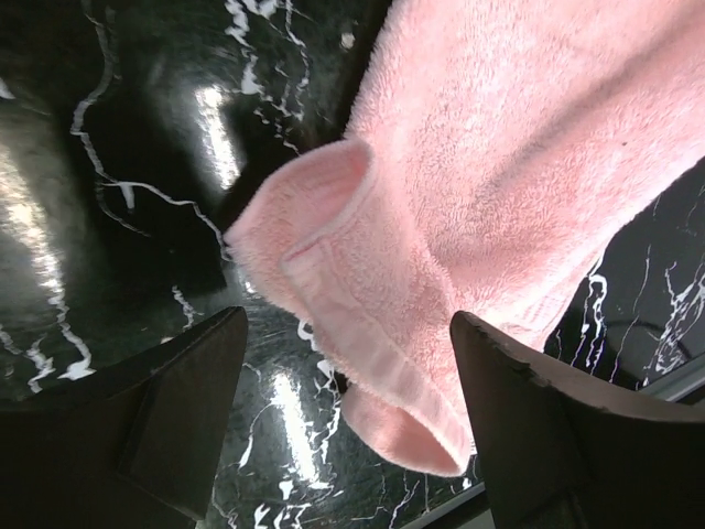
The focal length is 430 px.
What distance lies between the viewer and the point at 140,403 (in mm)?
78

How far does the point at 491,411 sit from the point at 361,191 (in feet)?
0.24

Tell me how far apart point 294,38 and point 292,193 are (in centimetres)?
5.0

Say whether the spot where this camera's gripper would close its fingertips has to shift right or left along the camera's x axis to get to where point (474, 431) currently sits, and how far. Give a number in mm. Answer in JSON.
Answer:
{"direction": "right", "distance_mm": 37}

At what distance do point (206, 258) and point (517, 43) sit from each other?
0.478 feet

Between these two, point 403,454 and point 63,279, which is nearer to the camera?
point 63,279

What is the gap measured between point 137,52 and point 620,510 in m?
0.15

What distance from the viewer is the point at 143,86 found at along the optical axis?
12.5 centimetres

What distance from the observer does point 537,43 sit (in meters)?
0.17

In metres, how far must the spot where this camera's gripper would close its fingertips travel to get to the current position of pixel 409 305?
0.02

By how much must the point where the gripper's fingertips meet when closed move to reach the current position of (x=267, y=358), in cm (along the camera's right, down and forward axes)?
(-3.5, 1.9, 3.4)

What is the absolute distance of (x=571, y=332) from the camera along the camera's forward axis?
0.918 ft

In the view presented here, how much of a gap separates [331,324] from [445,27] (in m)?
0.11

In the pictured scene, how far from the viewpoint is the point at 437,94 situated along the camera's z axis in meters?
0.16

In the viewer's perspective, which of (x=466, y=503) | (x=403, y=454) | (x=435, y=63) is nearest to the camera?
(x=435, y=63)

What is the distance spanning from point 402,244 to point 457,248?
50 mm

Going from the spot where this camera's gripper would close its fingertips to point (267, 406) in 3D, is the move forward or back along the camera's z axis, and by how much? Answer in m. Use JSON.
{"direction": "forward", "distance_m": 0.044}

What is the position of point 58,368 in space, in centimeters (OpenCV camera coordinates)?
(-10.2, 3.5, 14.7)

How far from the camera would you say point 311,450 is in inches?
8.58

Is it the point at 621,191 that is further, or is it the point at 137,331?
the point at 621,191

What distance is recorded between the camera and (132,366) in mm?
92

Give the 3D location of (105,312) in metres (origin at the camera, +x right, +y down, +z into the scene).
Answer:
(-0.085, 0.015, 0.146)

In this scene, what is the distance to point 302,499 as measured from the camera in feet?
0.76

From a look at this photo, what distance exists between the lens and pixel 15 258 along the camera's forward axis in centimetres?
12.8

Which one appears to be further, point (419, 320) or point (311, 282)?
point (419, 320)

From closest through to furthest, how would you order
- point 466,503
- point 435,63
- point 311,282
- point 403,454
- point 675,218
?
point 311,282 < point 435,63 < point 403,454 < point 675,218 < point 466,503

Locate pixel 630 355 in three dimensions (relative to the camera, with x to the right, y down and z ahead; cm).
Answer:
(21.6, 6.8, 33.1)
